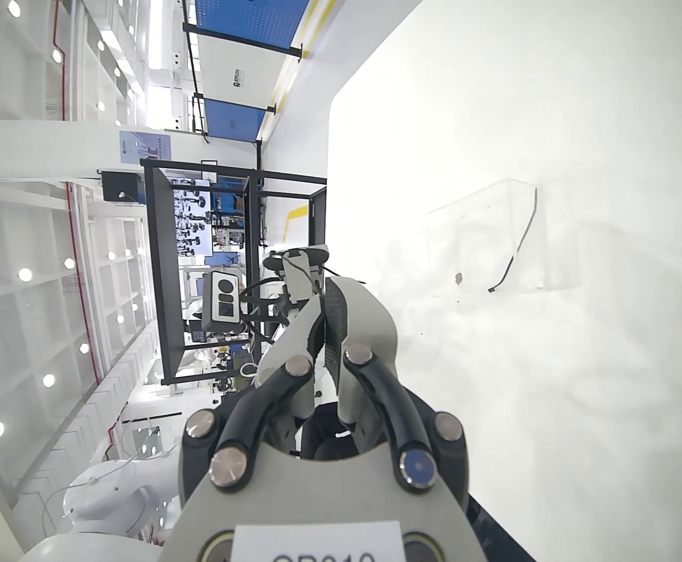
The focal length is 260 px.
<question>Am I right that the spot at pixel <323, 159> is closer to the camera than the spot at pixel <88, 318>, or not?</question>
<answer>Yes.</answer>
<question>Taking depth into account, what's the distance between the spot at pixel <88, 318> and the spot at pixel <447, 465>?</question>
<answer>About 519.4 cm.</answer>
<question>Estimate depth: the spot at pixel <441, 542>.</question>
<answer>About 4.5 cm.</answer>
<question>Who is nearer to the camera, the spot at pixel <94, 165> or the spot at pixel <438, 236>?</question>
<answer>The spot at pixel <438, 236>.</answer>
